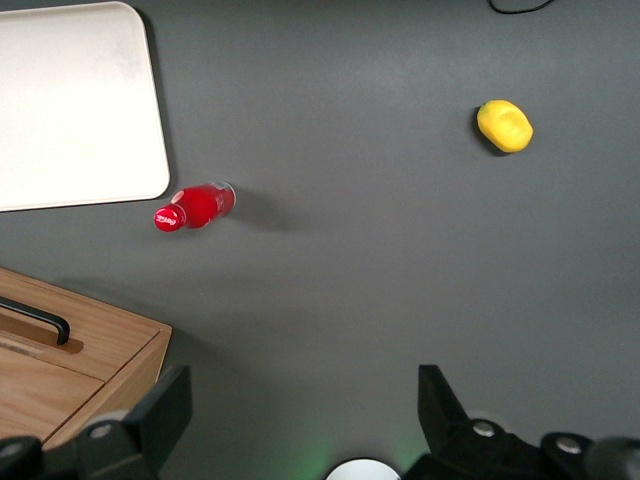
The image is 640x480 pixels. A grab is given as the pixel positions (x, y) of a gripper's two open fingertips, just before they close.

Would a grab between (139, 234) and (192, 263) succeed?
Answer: No

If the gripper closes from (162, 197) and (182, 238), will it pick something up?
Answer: Yes

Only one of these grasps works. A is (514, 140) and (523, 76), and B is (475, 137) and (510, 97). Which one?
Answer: B

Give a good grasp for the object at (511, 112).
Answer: [[483, 145], [520, 106]]

